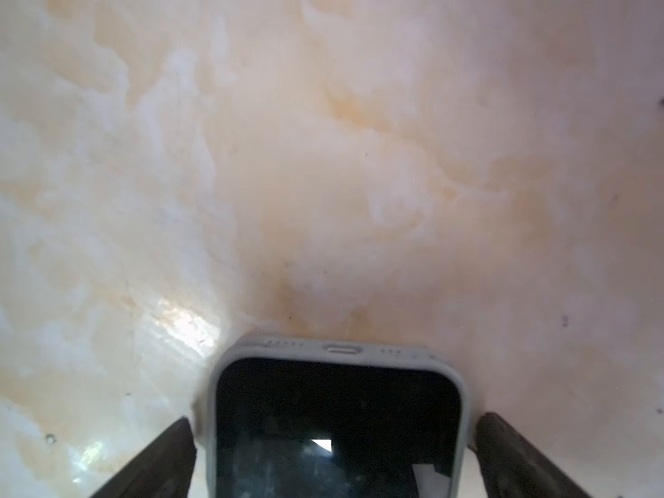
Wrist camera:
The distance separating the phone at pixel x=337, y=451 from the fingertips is 0.005 metres.
